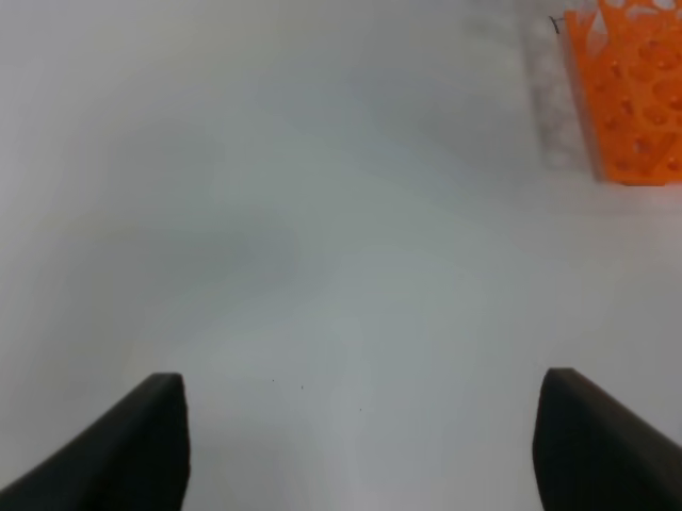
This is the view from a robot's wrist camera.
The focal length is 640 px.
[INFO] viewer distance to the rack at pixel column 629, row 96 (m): 0.398
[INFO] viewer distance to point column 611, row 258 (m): 0.401
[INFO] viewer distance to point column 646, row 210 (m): 0.421
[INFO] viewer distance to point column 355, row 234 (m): 0.398
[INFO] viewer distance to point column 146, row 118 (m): 0.434
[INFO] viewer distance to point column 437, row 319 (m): 0.372
